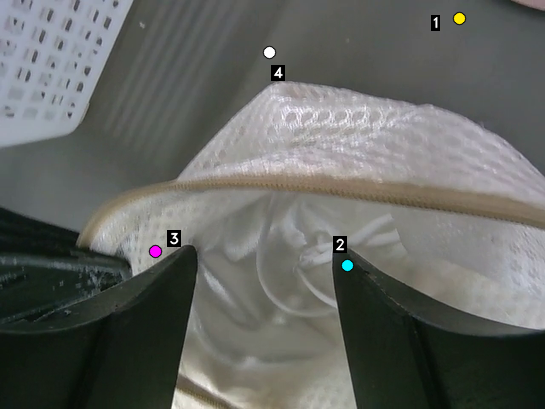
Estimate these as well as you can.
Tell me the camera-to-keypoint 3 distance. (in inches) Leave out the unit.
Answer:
5.3
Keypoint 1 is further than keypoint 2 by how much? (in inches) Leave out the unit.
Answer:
1.3
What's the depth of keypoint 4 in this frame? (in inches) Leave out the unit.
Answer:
7.3
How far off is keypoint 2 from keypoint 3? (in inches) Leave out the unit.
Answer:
3.0
